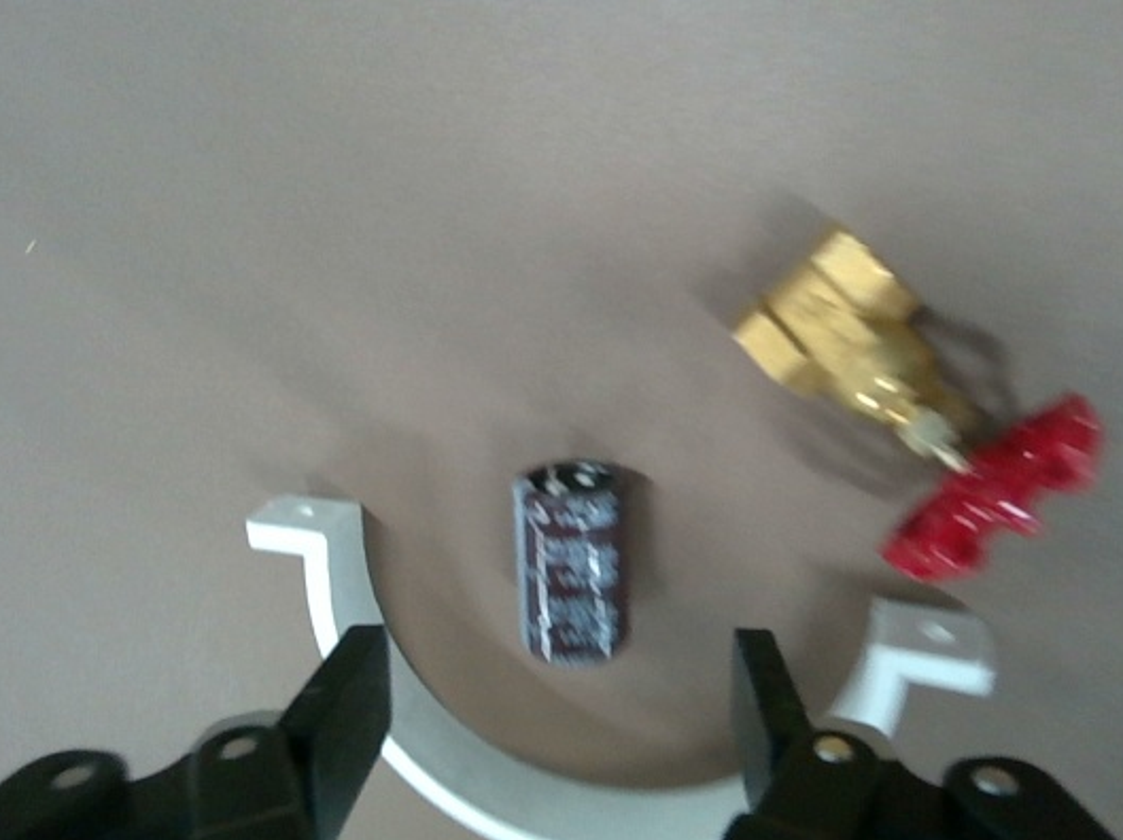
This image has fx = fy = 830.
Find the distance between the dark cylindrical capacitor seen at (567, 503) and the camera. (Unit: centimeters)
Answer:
Around 20.5cm.
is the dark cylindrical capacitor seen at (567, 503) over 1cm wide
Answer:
Yes
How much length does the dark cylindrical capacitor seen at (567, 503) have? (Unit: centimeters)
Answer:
5.2cm or so.
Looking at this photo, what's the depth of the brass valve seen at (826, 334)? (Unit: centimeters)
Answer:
Approximately 18.0cm.
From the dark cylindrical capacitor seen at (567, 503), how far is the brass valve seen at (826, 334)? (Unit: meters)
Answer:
The distance is about 0.075m.
